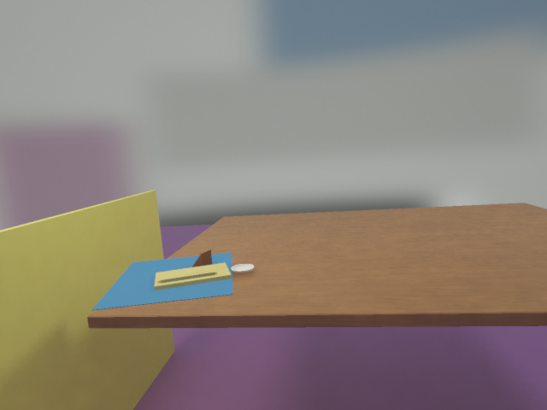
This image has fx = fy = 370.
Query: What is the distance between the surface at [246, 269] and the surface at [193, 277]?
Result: ~143 mm
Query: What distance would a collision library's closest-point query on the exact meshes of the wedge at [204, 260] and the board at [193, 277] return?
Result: ~9 mm
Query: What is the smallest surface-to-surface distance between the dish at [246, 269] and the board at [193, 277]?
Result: ~7 mm
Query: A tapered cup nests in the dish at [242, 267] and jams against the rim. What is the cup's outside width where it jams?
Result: ~56 mm
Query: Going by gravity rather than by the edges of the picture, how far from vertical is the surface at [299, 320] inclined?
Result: ~0°
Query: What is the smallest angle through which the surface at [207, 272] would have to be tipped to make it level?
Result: ~2°
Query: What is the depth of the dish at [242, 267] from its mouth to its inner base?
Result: ~9 mm
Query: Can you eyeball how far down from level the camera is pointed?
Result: ~9°
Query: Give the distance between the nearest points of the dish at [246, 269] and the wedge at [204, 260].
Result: ~97 mm
